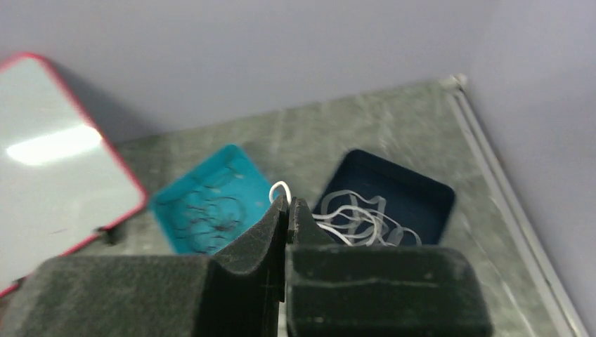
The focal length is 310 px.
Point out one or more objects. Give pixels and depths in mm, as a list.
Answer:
- metal rail (492,175): 514 mm
- navy tray (422,186): 495 mm

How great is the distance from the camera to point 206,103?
1.994 feet

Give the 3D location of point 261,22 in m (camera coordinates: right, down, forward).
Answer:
(-0.065, -0.228, 0.477)

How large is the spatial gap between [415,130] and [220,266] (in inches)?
23.08

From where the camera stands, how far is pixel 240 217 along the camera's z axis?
1.765 feet

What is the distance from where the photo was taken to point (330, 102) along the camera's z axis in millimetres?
637

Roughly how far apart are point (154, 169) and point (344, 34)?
45.0 cm

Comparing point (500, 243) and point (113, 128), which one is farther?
point (113, 128)

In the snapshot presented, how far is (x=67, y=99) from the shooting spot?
491 mm

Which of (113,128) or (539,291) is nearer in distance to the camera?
(539,291)

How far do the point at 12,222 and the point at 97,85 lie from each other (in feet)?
0.882

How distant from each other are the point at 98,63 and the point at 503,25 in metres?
0.668

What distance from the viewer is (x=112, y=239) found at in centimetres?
54.1

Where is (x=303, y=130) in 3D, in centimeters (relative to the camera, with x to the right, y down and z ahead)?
(0.1, -7.4, 61.2)

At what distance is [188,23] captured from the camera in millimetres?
465

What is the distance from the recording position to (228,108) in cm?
62.8

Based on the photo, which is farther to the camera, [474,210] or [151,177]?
[151,177]

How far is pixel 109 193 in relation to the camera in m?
0.521
